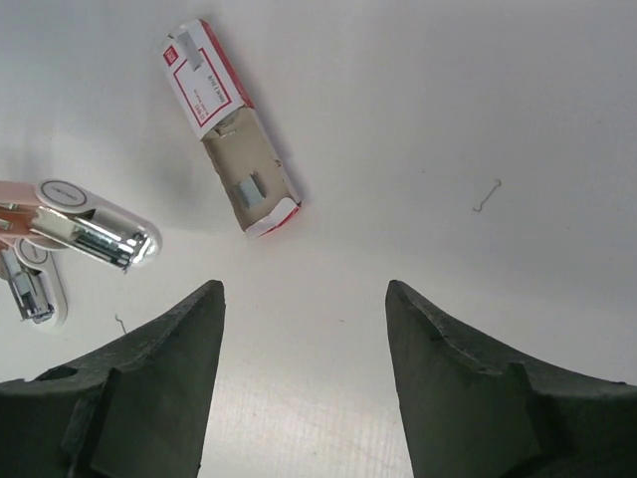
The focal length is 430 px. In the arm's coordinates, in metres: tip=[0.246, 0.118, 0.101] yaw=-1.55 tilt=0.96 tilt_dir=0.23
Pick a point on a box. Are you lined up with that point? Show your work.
Box: pixel (214, 100)
Spot straight below the gripper: (354, 276)
Gap right in the image: about -0.082 m
Gap up in the image: about 0.104 m
Image right, in the arm's axes = (cos(yaw), sin(yaw)) = (cos(-1.55), sin(-1.55)) = (0.021, -1.000)
Image up, in the arm's axes = (-sin(yaw), cos(yaw)) = (1.000, 0.021)
Move = gap right * image right + gap up * image up = -0.082 * (0.021, -1.000) + 0.104 * (1.000, 0.021) = (0.102, 0.084) m
New position = tip + move = (0.246, 0.118) + (0.102, 0.084) = (0.348, 0.202) m
Distance to move = sqrt(0.102^2 + 0.084^2) = 0.132 m
Lined up (within 0.02 m)? 0.132 >= 0.02, so no
